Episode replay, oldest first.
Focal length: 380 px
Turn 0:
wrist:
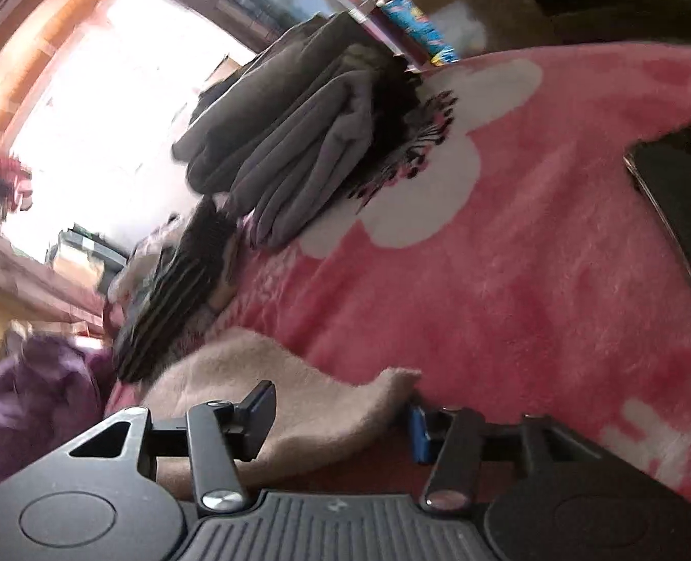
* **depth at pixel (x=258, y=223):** 33 cm
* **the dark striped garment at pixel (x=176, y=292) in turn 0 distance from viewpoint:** 34 cm
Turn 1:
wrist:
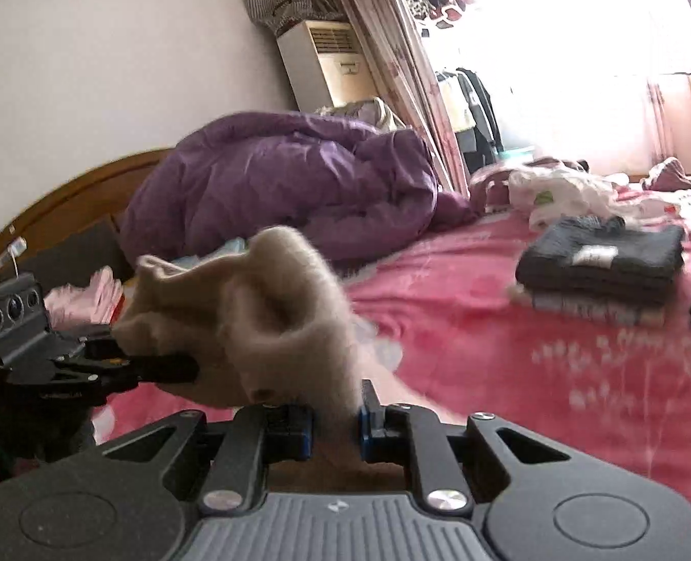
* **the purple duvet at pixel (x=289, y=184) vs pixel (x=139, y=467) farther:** The purple duvet at pixel (x=289, y=184)
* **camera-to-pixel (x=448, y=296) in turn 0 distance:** 16 cm
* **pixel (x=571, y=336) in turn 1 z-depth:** 36 cm
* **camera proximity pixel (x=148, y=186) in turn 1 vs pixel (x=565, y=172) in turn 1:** Pixel (x=565, y=172) in turn 1
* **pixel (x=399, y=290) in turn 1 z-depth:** 64 cm
